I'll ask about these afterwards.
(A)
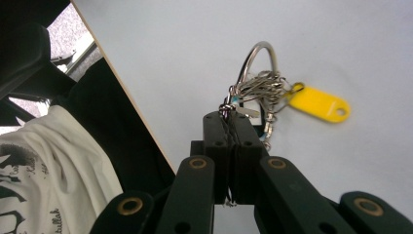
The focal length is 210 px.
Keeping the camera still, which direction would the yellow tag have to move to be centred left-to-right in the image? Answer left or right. left
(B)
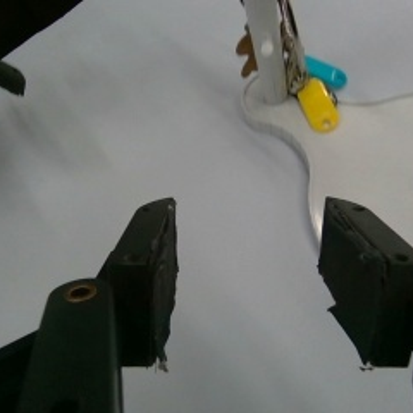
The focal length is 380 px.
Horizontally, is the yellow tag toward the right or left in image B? right
